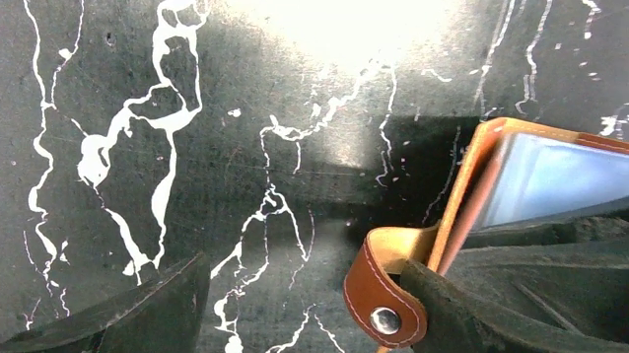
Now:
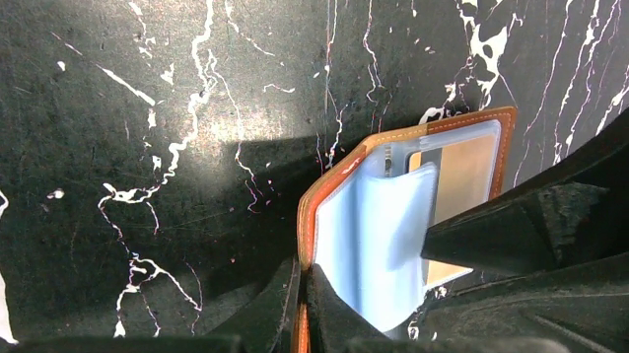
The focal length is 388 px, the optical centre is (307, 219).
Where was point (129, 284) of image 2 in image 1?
[259, 211]
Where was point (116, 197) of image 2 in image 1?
[276, 130]
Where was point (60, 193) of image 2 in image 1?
[238, 113]
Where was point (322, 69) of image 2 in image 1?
[480, 68]
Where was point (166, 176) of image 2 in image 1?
[319, 125]
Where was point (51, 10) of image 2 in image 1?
out of view
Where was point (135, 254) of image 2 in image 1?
[272, 186]
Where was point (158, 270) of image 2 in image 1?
[285, 208]
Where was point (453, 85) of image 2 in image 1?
[612, 119]
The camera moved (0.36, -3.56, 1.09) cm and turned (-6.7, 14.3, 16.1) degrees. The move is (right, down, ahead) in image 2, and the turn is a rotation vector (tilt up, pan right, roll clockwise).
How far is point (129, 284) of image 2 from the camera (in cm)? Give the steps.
Same point in image 1: (259, 211)
Lens distortion: small
With the camera's turn undone = (259, 211) rotated by (6.7, -14.3, -16.1) degrees = (149, 193)
Shift in y = 193 − 284 = -91 px
Pixels from centre = 193 − 219 = -26 px
Depth = (focal length × move down − pixels from centre × move ahead) ÷ shift = (388 × (-3.56) − (-26) × 1.09) ÷ (-91) = (-1381.28 − (-28.34)) ÷ (-91) = -1352.94 ÷ (-91) = 14.9 cm
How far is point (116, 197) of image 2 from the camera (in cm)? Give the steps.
Same point in image 1: (276, 130)
Lens distortion: small
With the camera's turn undone = (276, 130) rotated by (6.7, -14.3, -16.1) degrees = (139, 102)
Shift in y = 102 − 197 = -95 px
Pixels from centre = 102 − 219 = -117 px
Depth = (focal length × move down − pixels from centre × move ahead) ÷ shift = (388 × (-3.56) − (-117) × 1.09) ÷ (-95) = (-1381.28 − (-127.53)) ÷ (-95) = -1253.75 ÷ (-95) = 13.2 cm
